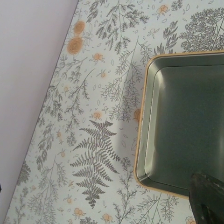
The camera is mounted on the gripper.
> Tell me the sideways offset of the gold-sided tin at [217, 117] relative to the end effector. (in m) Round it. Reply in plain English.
That's 0.18 m right.
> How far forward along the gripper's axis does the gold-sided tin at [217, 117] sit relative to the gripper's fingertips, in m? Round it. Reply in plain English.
0.18 m in the pointing direction.
